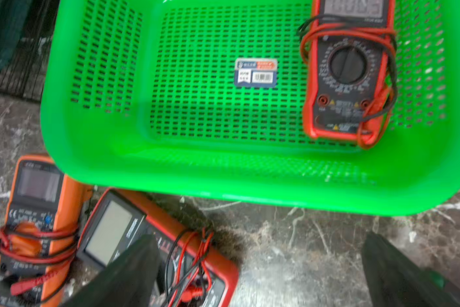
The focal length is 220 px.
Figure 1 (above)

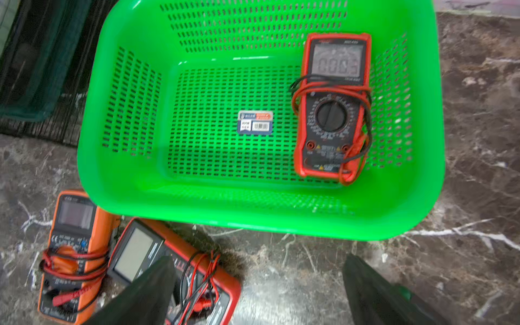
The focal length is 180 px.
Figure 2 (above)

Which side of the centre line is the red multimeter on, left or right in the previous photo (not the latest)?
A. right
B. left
B.

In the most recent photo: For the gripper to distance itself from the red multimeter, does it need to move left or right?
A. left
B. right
B.

